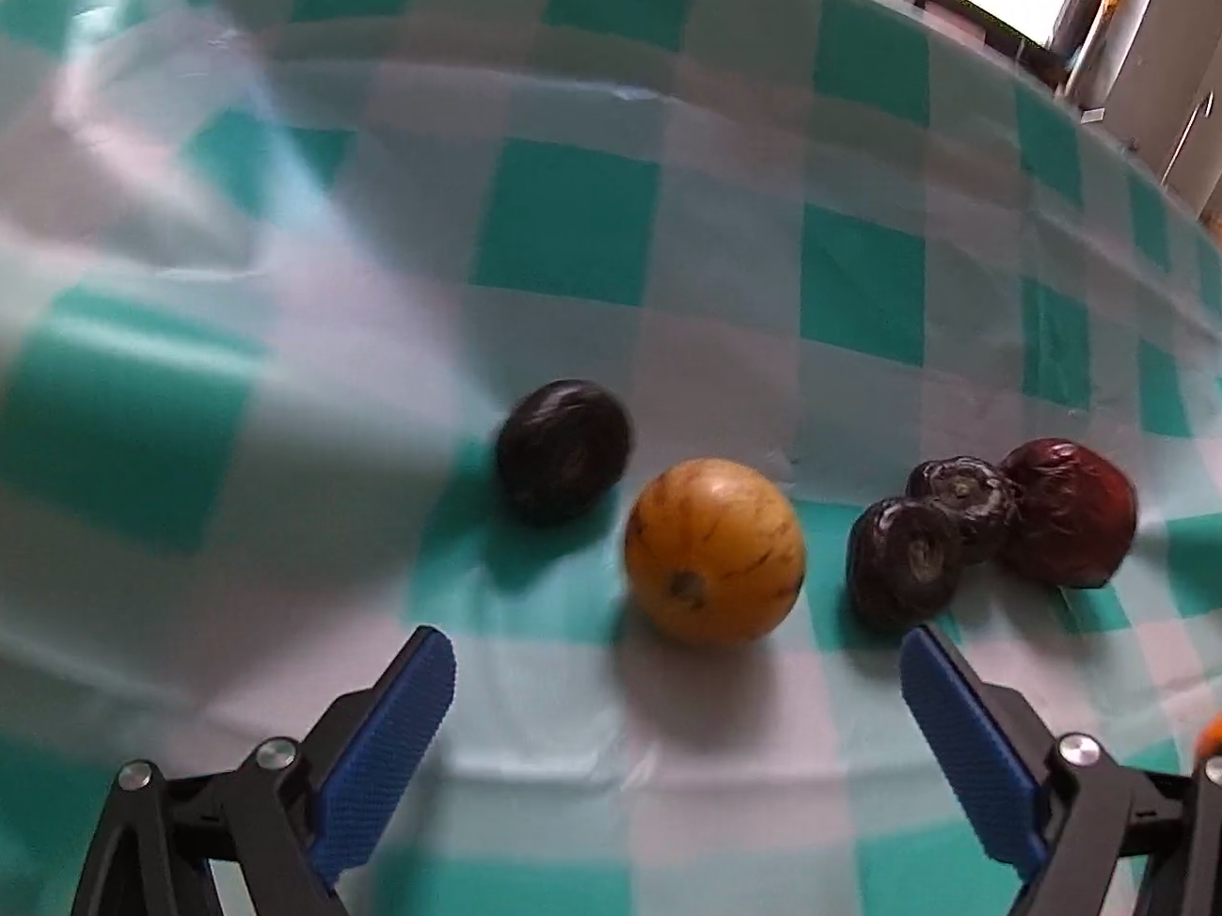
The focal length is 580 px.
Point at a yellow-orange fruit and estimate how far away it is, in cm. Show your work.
Location: (716, 558)
Edges: (707, 458), (721, 645)
Size in the image = √((721 − 707)² + (645 − 458)²) = 188 px
Physical size ≈ 4.5 cm
Distance from the camera = focal length × physical size / size in the image = 580 × 4.5 / 188 = 13.9 cm
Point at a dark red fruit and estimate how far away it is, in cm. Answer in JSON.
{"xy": [966, 489], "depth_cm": 18.7}
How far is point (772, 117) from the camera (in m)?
0.195
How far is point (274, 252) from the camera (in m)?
0.131
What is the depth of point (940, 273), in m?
0.214
